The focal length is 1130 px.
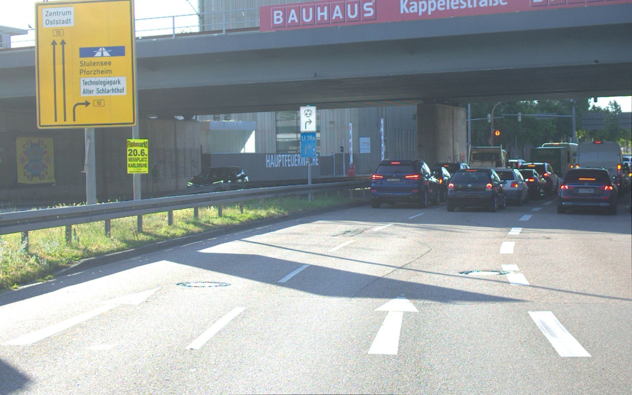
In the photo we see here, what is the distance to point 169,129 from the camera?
7424cm

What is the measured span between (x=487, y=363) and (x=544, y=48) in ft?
111

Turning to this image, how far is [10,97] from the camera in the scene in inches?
2165

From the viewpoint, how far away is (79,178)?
63.8 meters

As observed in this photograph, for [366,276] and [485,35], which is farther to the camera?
[485,35]

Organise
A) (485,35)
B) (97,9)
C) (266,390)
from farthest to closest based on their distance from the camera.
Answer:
1. (485,35)
2. (97,9)
3. (266,390)

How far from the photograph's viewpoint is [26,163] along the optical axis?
192ft

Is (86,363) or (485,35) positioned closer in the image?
(86,363)

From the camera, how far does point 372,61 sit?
44.8 m

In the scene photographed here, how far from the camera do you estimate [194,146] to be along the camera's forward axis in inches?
3057

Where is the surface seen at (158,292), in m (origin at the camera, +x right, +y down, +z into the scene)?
(-1.95, 1.23, 14.11)

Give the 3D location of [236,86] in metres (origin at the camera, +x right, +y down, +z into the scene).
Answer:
(-3.42, -4.74, 50.04)

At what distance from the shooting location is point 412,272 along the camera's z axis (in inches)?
684

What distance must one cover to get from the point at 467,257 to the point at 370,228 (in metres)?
7.62

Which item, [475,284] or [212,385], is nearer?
[212,385]

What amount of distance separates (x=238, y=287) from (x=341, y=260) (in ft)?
14.8

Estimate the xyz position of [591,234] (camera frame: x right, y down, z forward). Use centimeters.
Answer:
(637, 94, 2587)

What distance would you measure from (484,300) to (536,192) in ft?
101

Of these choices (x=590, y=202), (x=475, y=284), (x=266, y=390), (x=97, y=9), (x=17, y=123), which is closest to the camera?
(x=266, y=390)

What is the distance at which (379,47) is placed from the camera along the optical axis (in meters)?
44.7

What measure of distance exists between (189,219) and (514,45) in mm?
19790

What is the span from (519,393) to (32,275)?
905 centimetres

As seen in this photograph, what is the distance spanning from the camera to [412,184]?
129 feet
